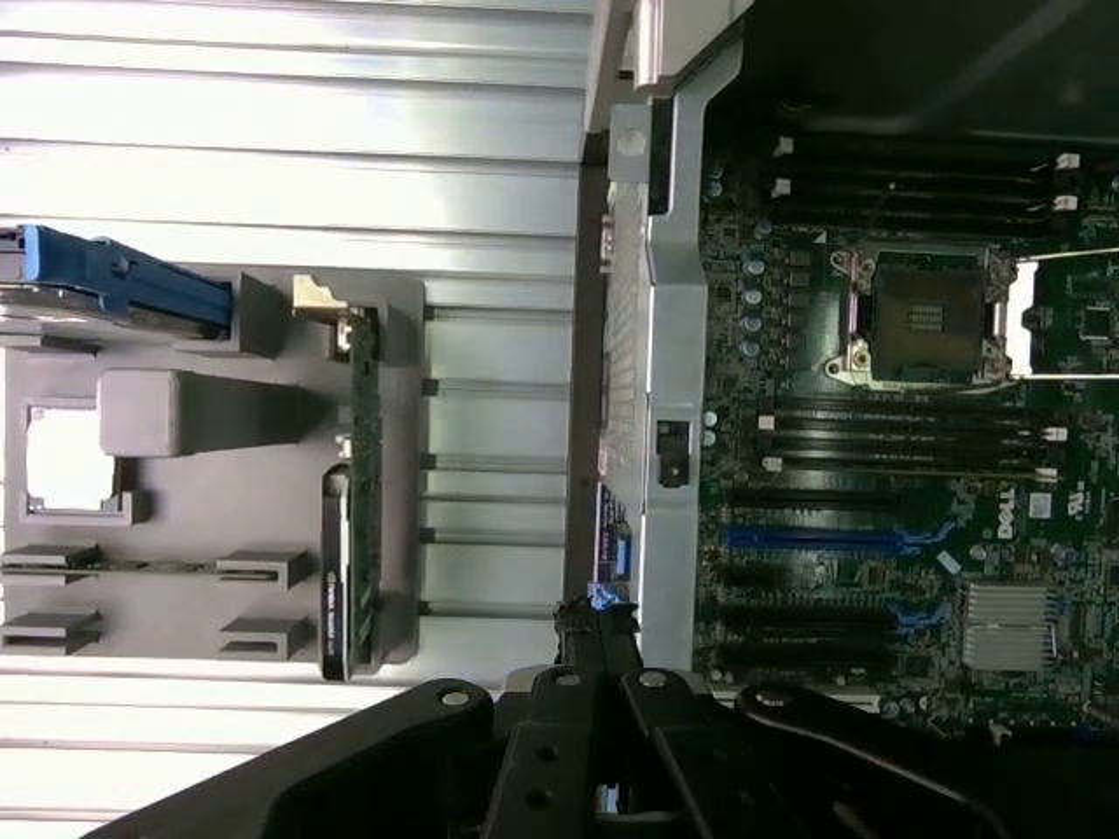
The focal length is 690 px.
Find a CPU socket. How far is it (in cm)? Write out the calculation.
Pixel: (927, 306)
Endpoints: (843, 315), (1006, 321)
Size in pixels = √((1006 - 843)² + (321 - 315)²) = 163 px
Actual size ≈ 8.3 cm
Depth = focal length · actual size / size in pixels = 690 · 8.3 / 163 = 35.1 cm
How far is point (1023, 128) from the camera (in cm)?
33.9
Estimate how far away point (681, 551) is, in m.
0.203
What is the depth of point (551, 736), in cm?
8.8
